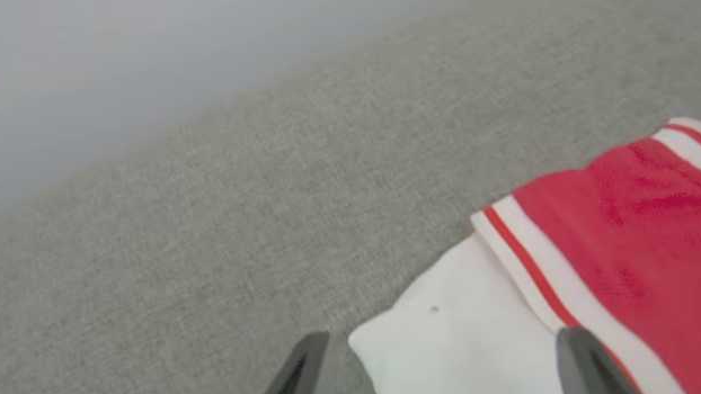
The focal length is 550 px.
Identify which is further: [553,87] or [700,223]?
[553,87]

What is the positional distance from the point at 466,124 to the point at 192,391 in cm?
15.7

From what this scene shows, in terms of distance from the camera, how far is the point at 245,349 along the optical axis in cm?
21.6

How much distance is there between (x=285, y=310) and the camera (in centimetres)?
22.1

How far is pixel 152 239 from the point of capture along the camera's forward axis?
264 mm

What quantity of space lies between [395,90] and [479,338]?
5.32 inches

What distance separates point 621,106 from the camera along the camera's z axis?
0.235 metres

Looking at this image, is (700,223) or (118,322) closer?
(700,223)

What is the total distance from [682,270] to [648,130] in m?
0.068

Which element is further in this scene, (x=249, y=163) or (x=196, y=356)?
(x=249, y=163)

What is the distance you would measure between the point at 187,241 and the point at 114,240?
0.122 ft

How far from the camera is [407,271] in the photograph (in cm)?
21.5

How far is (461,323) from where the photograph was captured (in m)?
0.195

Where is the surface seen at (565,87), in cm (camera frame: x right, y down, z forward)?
(9.7, -5.1, 25.1)

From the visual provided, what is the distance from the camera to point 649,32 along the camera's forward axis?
0.258 meters

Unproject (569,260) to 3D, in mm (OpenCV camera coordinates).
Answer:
(79, 23, 195)

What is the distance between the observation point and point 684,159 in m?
0.206

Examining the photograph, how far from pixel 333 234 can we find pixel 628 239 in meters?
0.117

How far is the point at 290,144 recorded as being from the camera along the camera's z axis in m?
0.274

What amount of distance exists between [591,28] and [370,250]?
0.516ft

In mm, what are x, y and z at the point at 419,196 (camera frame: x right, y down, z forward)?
(28, 0, 235)
